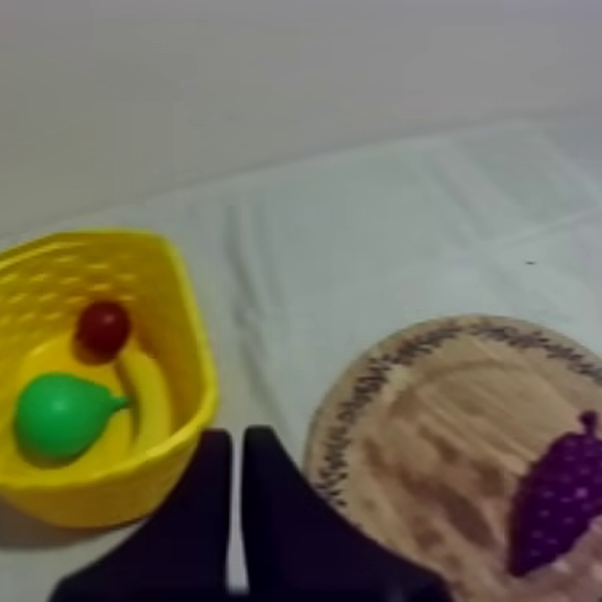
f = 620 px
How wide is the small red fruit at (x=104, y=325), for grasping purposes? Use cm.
That'd be about 4.6 cm.
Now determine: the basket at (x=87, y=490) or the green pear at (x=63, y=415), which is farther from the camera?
The green pear sits farther back.
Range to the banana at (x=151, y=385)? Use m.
Its depth is about 0.507 m.
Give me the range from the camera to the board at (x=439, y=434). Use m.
It's about 0.477 m away.
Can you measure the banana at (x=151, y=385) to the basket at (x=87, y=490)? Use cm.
The distance is about 13.8 cm.
